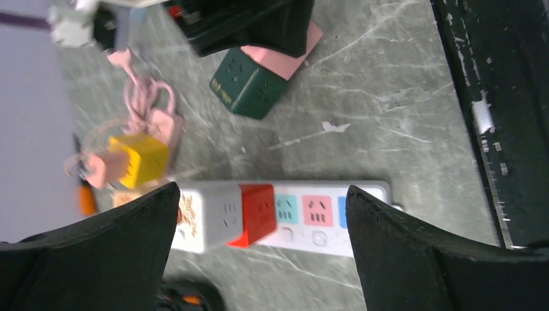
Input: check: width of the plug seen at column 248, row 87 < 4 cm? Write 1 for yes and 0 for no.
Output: 0
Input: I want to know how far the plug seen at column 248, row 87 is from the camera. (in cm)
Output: 28.0 cm
